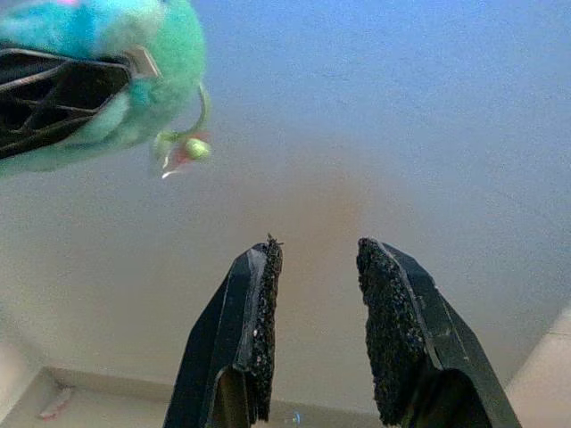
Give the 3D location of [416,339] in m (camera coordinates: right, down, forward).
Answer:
(0.026, 0.026, 0.071)

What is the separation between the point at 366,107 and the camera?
33.5 centimetres

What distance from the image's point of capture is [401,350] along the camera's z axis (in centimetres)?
7.4

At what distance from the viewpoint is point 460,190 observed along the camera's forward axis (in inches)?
14.46

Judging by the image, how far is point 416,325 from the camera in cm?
7.4

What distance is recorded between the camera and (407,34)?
0.30 meters

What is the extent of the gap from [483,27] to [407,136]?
0.343 feet

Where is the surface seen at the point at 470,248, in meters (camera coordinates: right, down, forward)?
(0.205, 0.043, 0.400)

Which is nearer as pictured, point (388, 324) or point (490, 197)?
point (388, 324)

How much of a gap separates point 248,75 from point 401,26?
5.36 inches

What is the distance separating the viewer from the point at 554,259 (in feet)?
1.31

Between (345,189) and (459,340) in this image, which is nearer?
(459,340)

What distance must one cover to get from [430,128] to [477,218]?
116 mm

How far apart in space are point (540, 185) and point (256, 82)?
0.30m

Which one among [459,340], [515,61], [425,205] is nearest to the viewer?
[459,340]

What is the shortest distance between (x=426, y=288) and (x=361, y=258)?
32 mm

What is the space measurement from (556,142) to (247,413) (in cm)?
38.3

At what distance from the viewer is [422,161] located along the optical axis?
35.6 cm

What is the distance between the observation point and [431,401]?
0.07m

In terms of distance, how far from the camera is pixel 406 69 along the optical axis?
0.32 metres

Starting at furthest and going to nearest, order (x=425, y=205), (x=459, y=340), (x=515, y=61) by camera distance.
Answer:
(x=425, y=205), (x=515, y=61), (x=459, y=340)

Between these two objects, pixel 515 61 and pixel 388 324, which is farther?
pixel 515 61

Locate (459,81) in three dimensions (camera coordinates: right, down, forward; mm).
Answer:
(152, -113, 316)
